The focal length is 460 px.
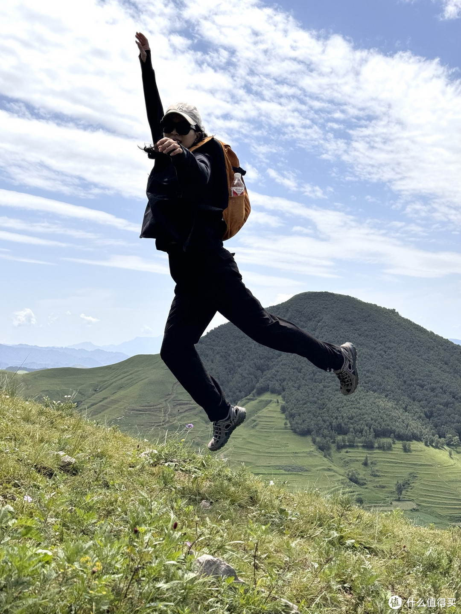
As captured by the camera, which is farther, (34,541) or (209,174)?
(209,174)

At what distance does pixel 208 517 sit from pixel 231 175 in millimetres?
2846

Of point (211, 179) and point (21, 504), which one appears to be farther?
point (211, 179)

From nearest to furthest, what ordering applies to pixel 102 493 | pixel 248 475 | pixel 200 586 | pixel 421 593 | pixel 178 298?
pixel 200 586 → pixel 421 593 → pixel 102 493 → pixel 178 298 → pixel 248 475

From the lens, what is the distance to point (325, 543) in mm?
3668

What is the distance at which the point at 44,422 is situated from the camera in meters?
5.70

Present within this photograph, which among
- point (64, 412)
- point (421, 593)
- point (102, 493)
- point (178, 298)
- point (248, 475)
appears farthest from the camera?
point (64, 412)

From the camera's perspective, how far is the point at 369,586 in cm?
292

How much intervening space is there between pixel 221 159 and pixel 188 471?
11.0 feet

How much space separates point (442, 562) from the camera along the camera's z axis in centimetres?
377

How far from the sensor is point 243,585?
97.6 inches

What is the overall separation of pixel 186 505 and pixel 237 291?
1973mm

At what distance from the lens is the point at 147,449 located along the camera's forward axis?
555cm

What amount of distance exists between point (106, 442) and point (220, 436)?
1.42 meters

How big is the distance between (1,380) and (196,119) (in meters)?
5.68

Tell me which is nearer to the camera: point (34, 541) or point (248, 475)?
point (34, 541)

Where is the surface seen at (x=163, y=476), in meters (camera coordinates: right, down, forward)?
(-0.66, 1.65, 4.49)

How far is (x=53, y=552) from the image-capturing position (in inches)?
87.0

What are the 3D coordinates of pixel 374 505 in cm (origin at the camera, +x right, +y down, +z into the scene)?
(196, 271, 626)

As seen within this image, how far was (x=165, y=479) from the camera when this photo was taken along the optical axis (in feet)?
14.6

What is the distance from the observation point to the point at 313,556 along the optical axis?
3352 millimetres

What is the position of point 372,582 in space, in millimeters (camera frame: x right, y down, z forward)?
(874, 1702, 2844)

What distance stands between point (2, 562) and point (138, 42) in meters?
4.54
